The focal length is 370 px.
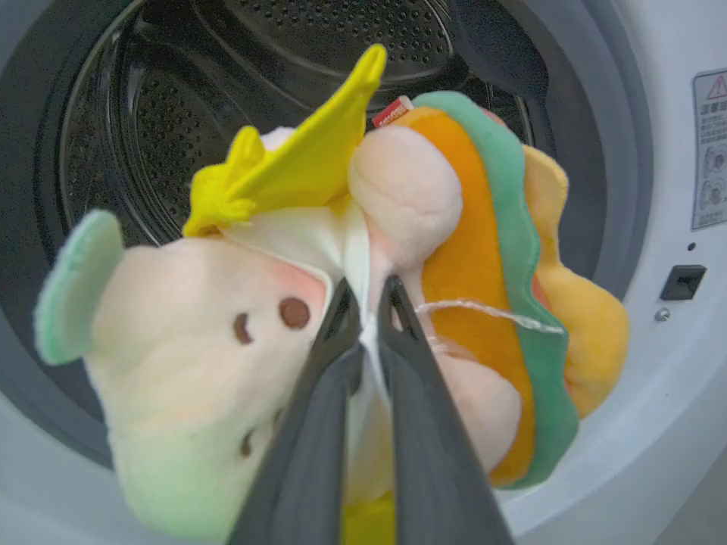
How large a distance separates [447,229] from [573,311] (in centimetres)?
4.9

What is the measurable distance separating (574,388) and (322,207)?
9.6 cm

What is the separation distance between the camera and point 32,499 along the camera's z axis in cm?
21.5

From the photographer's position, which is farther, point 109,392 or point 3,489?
point 3,489

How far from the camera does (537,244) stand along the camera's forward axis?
0.10 m

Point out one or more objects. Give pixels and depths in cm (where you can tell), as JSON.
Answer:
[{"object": "burger plush", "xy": [482, 250], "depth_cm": 10.5}, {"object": "pink plush animal", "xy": [186, 340], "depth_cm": 8.0}, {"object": "steel drum", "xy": [201, 99]}]

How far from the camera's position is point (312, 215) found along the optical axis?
97 millimetres

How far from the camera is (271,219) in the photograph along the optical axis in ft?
0.31

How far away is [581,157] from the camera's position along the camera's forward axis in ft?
0.57

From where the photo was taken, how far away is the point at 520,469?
0.386 ft

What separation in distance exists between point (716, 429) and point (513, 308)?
26.5 cm

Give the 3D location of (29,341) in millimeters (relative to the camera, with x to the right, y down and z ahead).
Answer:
(-162, 34, 180)

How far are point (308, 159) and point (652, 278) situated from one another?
0.691 ft

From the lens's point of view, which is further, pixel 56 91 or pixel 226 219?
pixel 56 91

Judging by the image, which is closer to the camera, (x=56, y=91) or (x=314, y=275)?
(x=314, y=275)

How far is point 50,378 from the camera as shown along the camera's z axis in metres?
0.18

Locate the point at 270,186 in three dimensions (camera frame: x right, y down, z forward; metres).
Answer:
(-0.022, -0.020, 0.087)

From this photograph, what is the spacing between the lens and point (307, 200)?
3.80 inches
